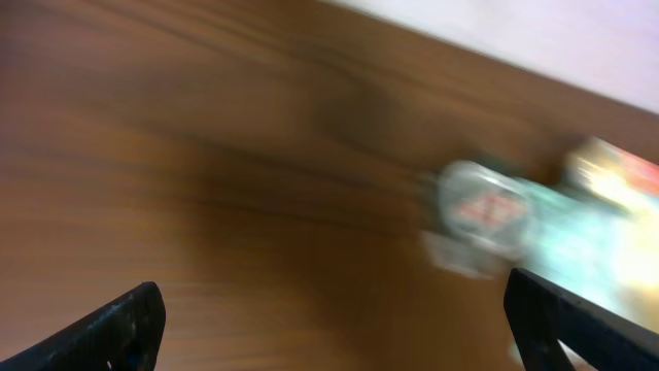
how far away is point x=255, y=341 from the camera in this shot
1) 11.0 inches 2) 17.8 inches 3) 6.9 inches 4) 28.7 inches
Answer: 3
Judging from the image, how far is point x=45, y=234 from point x=585, y=65?
1) 28.7 inches 2) 48.9 inches 3) 16.9 inches
Answer: 3
Point x=144, y=184 — depth?
1) 6.7 inches 2) 10.6 inches
Answer: 1
